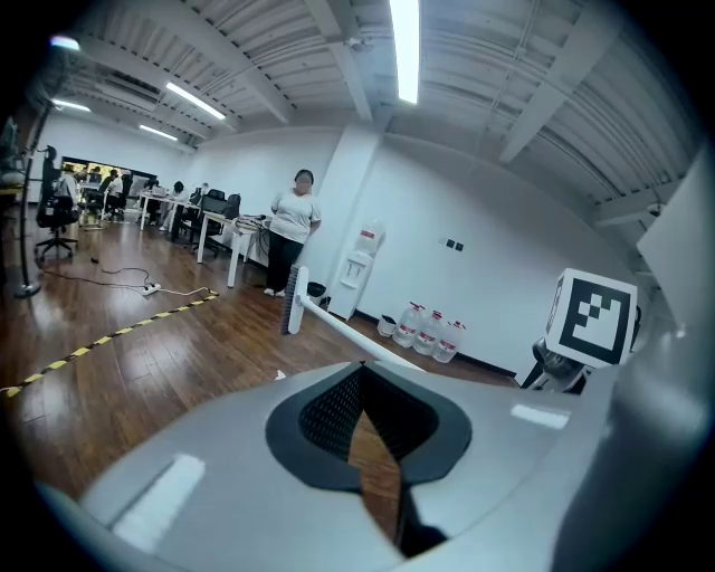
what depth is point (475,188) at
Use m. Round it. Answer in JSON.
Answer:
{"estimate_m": 1.8}
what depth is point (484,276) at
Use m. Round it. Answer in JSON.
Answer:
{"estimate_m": 1.9}
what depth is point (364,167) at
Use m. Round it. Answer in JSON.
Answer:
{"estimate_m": 1.9}
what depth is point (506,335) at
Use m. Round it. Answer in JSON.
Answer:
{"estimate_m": 1.8}
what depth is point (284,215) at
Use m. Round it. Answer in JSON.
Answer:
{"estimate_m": 1.7}
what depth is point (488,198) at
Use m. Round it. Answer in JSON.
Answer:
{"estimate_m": 1.8}
